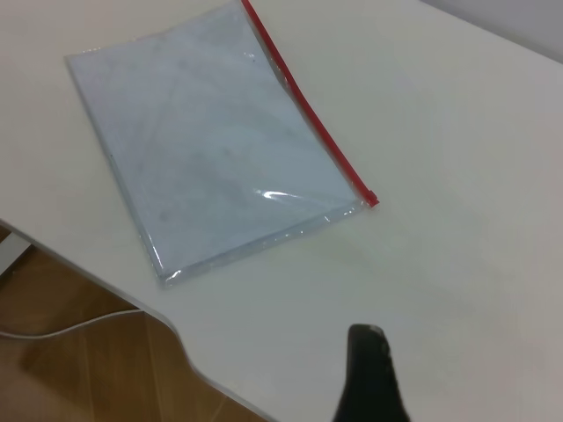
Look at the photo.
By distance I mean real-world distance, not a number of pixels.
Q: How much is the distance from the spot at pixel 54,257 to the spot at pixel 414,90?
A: ~44.6 cm
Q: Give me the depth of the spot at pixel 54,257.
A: Close to 51.0 cm.
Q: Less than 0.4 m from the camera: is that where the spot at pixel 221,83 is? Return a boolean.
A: false
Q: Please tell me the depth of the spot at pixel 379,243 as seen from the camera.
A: 53.6 cm from the camera.
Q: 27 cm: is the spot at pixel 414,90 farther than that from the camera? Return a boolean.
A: true
